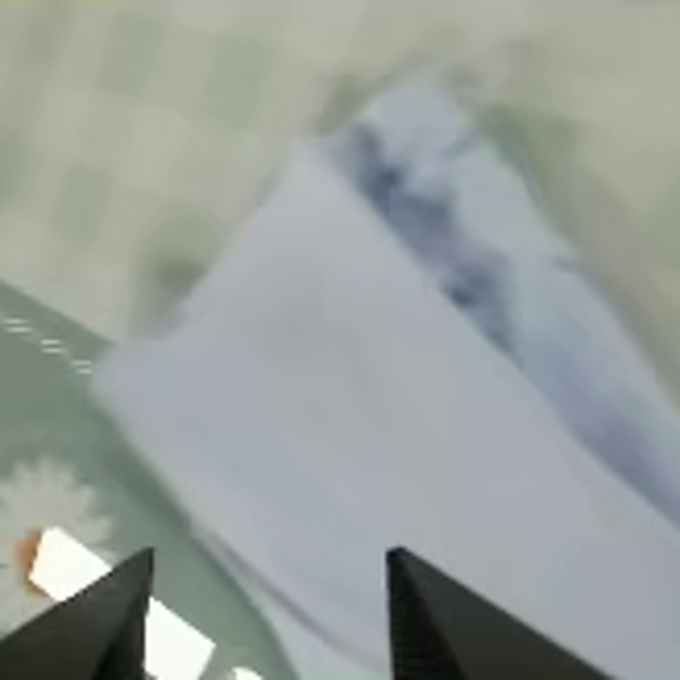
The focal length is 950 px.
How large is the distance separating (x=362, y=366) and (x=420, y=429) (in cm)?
3.6

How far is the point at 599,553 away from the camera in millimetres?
341

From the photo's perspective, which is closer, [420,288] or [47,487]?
[420,288]

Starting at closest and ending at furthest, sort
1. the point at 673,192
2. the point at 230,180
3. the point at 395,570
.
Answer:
1. the point at 395,570
2. the point at 673,192
3. the point at 230,180

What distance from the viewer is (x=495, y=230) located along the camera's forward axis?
364 millimetres

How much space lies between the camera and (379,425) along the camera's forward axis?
388mm

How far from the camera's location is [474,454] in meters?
0.365

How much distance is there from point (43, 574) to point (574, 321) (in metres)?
0.341

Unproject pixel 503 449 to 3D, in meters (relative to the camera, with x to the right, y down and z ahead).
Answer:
(0.061, 0.041, 0.359)

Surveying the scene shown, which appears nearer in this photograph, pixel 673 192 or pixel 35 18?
pixel 673 192

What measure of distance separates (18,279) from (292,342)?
213 millimetres

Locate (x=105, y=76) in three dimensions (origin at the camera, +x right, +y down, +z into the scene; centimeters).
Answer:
(-12.3, -13.8, 49.7)

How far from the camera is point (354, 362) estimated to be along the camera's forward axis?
393 millimetres

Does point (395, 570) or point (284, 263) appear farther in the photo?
point (284, 263)

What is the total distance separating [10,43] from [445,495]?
370mm

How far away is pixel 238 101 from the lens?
44.3 cm

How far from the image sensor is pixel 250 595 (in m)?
0.432

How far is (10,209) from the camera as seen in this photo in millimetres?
546

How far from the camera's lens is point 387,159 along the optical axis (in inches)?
15.39

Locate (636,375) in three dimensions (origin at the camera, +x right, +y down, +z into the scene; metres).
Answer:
(0.101, 0.012, 0.336)

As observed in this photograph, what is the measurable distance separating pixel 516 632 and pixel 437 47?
0.910 feet

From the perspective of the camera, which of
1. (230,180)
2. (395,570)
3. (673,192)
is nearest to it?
(395,570)

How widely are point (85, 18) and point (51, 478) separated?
0.250m
